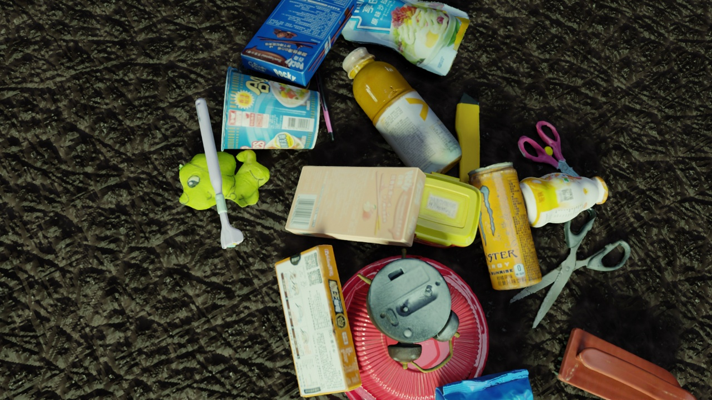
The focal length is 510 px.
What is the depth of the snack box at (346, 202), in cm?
57.8
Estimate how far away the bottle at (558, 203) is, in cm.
63.3
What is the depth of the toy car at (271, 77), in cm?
64.9
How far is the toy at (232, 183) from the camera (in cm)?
61.0
